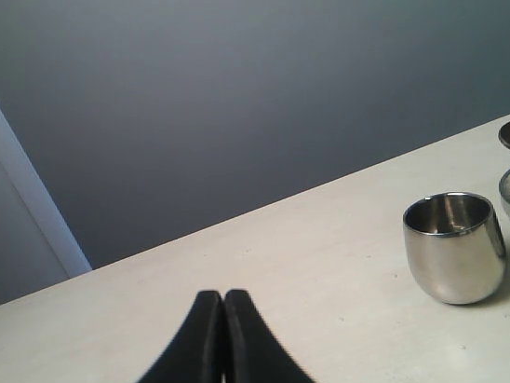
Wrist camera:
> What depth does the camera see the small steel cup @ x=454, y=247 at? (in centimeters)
The camera is 37.2 centimeters from the small steel cup @ x=454, y=247.
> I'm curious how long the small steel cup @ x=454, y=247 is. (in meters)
Roughly 0.104 meters at its longest.
